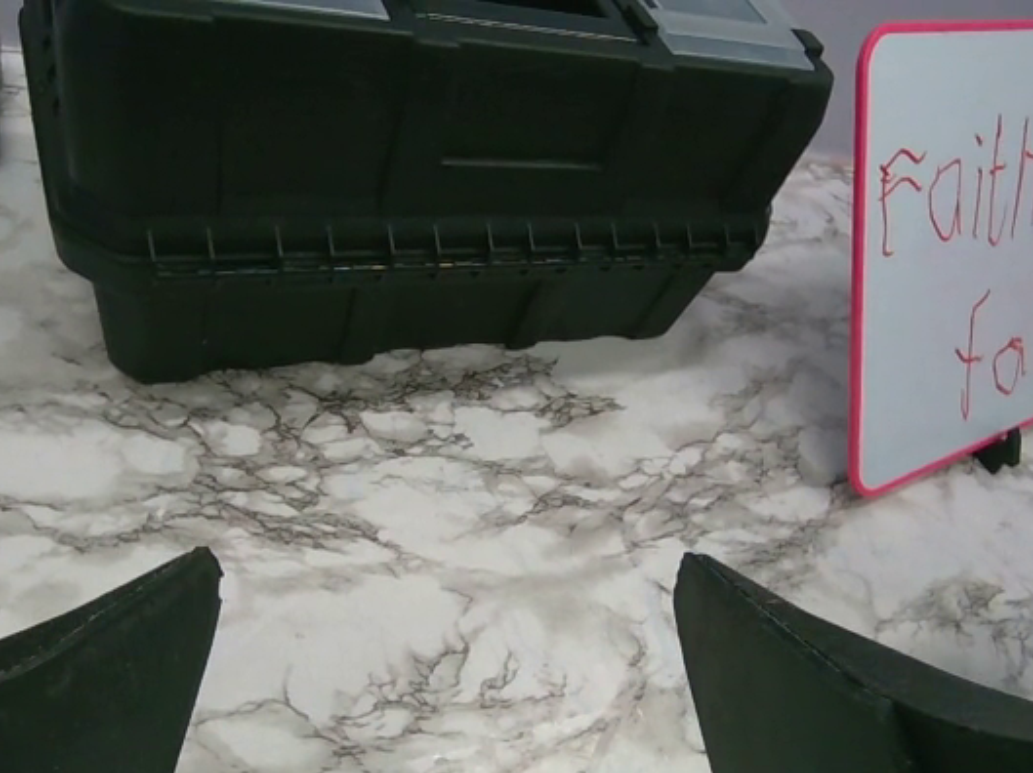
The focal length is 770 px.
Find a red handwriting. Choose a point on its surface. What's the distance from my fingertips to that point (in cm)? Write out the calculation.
Where the fingertips would meet: pixel (445, 574), depth ≈ 14.9 cm
Red handwriting: pixel (965, 194), depth ≈ 51.9 cm
Forward = object depth − fingertip depth = 51.9 − 14.9 = 37.0 cm
Right of the fingertips ≈ 34.1 cm
Down from the fingertips ≈ -21.4 cm
Straight-line distance = √(forward² + right² + down²) = √(37.0² + 34.1² + (-21.4)²) = 54.7 cm
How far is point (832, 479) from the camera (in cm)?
55.5
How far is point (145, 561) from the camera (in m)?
0.374
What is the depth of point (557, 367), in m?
0.530
